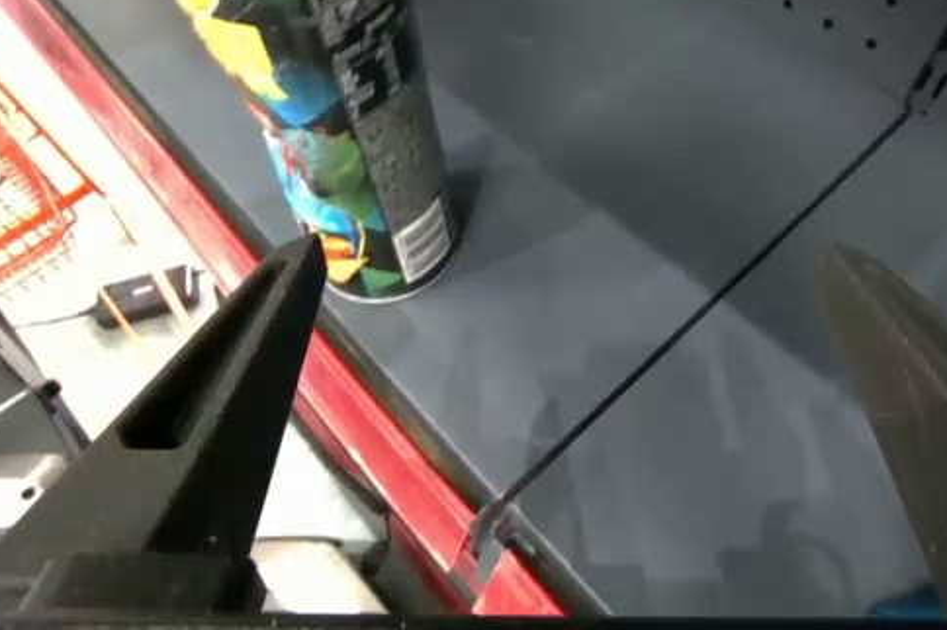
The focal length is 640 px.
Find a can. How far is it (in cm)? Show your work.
Pixel: (333, 92)
Opposite edges: (257, 119), (413, 35)
Size in pixels = sqrt((413 - 257)^2 + (119 - 35)^2) = 177 px
True size: about 5.3 cm
Distance from the camera = focal length * true size / size in pixels = 640 * 5.3 / 177 = 19.2 cm
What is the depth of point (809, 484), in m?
0.23
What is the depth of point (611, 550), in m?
0.22
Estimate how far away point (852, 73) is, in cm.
32.1
